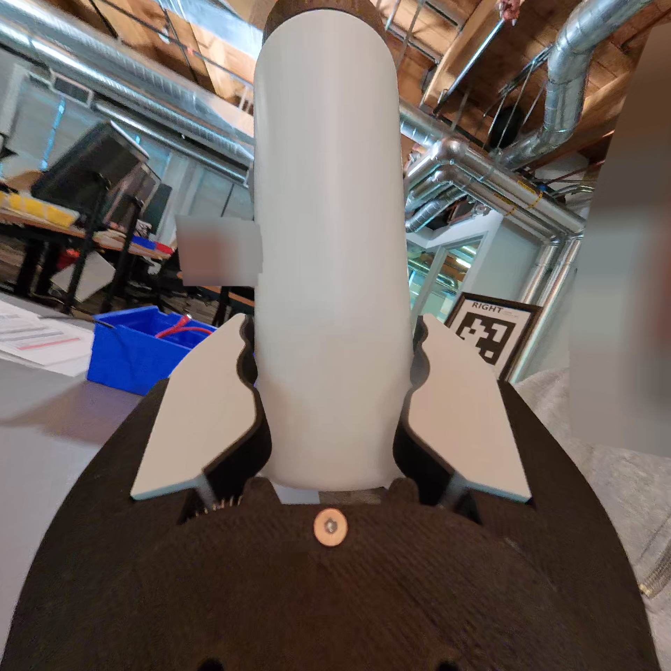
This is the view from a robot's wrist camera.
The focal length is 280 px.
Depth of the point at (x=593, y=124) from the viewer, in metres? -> I'd say 2.188 m.
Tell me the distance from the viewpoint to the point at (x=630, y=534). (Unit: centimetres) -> 24.5 cm.
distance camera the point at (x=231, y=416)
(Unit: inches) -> Close to 3.0 in.
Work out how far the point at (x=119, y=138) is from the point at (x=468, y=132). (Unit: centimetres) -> They're about 307.9 cm apart.
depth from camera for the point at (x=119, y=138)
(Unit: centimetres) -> The camera is 88.0 cm from the point at (x=119, y=138).
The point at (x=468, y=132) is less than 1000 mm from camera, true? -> no
